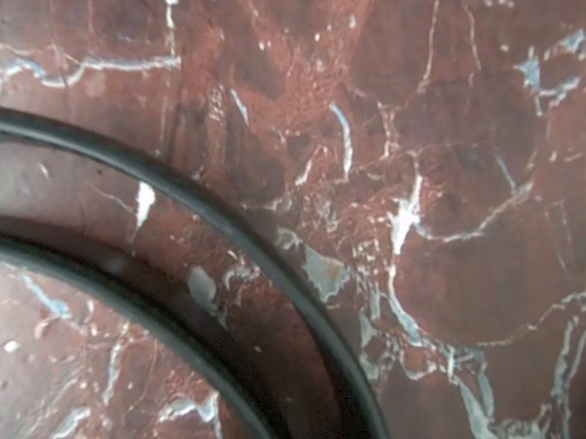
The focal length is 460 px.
spatial distance the spot at pixel (39, 197) to the spot at pixel (463, 438) (cm)	12.6
the spot at pixel (463, 438) depth (cm)	13.1
the spot at pixel (183, 249) depth (cm)	11.3
the spot at pixel (570, 33) z distance from camera (cm)	13.1
foreground pick, the spot at pixel (531, 284) vs the spot at pixel (39, 197)	spot at pixel (39, 197)
